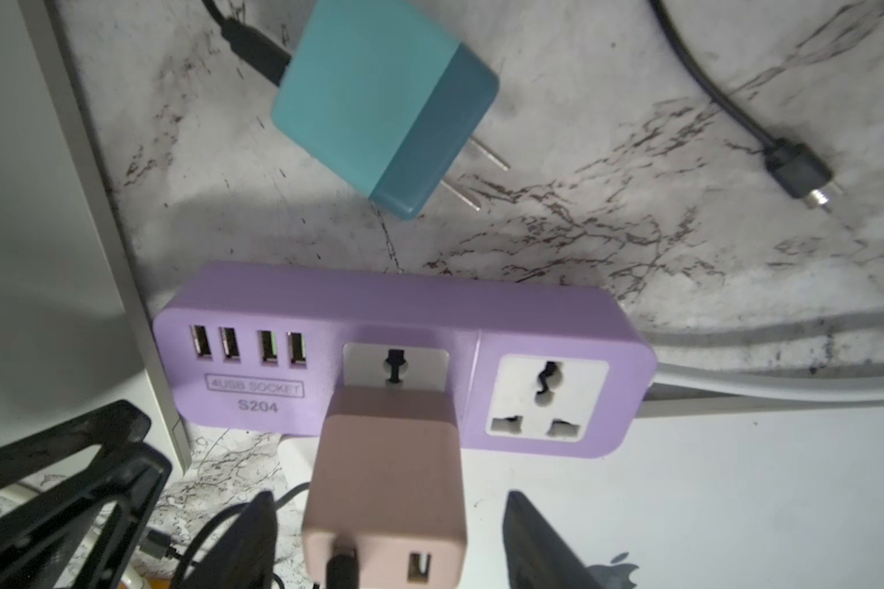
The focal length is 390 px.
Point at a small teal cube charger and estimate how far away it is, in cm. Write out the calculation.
Pixel: (384, 99)
Edge pixels: (303, 33), (460, 150)
Size in the image = √((460 − 303)² + (150 − 33)²) = 196 px
Real size ≈ 4.4 cm
Depth = focal length × real size / size in the image = 390 × 4.4 / 196 = 8.8 cm
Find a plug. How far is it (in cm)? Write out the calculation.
Pixel: (384, 504)
Edge pixels: (310, 482), (463, 495)
Size in the image = √((463 − 310)² + (495 − 482)²) = 154 px
Real size ≈ 3.9 cm
Depth = focal length × real size / size in the image = 390 × 3.9 / 154 = 9.9 cm
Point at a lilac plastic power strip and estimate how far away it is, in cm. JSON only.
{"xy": [480, 319], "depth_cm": 11.9}
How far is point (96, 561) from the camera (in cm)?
11.6
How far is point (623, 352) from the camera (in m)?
0.12
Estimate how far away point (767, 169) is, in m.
0.12
